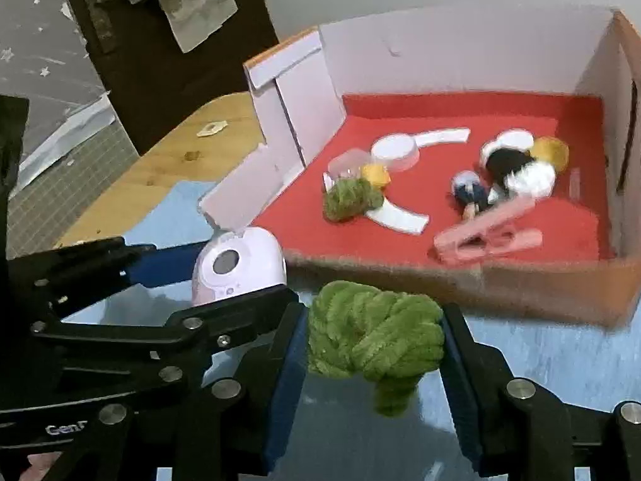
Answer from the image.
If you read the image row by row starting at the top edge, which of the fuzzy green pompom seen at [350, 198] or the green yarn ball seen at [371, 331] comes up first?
The fuzzy green pompom
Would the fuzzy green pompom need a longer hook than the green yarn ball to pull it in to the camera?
Yes
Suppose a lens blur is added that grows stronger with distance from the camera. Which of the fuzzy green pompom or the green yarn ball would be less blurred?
The green yarn ball
